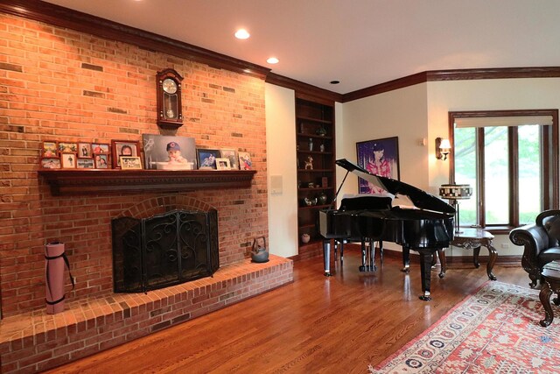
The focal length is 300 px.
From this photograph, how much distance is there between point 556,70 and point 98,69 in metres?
6.19

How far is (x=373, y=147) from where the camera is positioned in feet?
17.9

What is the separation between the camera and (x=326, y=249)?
14.0 feet

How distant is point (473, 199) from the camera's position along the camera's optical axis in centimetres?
484

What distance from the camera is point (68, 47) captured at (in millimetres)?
2783

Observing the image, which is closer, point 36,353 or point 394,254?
point 36,353

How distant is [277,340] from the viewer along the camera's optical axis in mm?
2600

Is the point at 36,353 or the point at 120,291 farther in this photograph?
the point at 120,291

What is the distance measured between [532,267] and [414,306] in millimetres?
1458

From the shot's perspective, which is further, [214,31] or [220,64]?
[220,64]

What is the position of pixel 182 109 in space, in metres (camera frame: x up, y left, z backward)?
(0.90, 1.14, -3.49)

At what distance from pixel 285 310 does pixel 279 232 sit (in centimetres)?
165

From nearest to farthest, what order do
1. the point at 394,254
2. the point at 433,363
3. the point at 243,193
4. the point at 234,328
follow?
the point at 433,363 → the point at 234,328 → the point at 243,193 → the point at 394,254

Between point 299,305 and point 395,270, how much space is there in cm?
187

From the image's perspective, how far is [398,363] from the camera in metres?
2.21

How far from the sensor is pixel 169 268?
10.6 ft

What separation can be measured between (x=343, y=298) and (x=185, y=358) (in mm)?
1822

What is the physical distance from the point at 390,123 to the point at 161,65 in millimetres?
3732

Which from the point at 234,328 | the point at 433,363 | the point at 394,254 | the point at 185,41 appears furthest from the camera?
the point at 394,254

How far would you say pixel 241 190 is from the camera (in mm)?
4078

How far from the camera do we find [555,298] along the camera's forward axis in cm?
324

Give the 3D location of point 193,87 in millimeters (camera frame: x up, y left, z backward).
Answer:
(1202, 1039, -3611)

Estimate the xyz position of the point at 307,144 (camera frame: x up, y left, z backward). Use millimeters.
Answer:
(790, -508, -5523)
